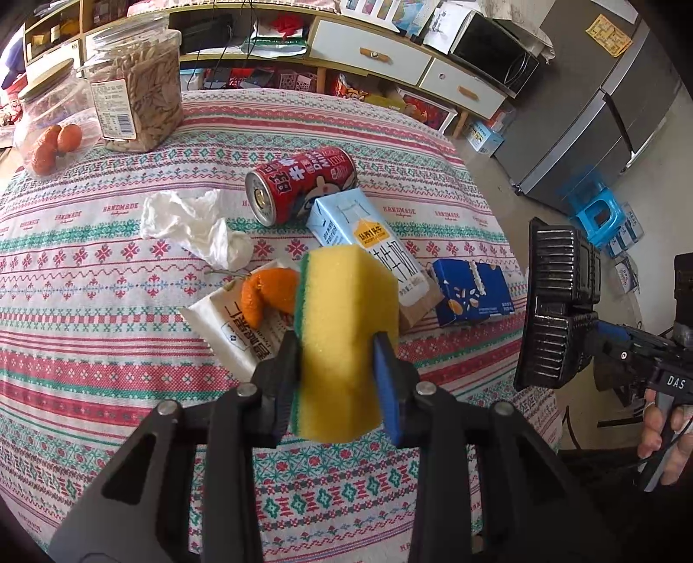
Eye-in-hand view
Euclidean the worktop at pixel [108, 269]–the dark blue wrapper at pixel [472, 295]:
12.2 inches.
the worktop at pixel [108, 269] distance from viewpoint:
6.0 inches.
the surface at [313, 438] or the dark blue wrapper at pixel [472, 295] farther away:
The dark blue wrapper at pixel [472, 295].
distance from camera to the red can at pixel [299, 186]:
7.5 inches.
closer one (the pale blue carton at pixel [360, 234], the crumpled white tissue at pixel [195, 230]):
The crumpled white tissue.
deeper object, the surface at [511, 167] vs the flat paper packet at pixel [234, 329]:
The surface at [511, 167].
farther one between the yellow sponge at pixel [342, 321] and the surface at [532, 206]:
The surface at [532, 206].
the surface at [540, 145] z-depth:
36.8 inches.
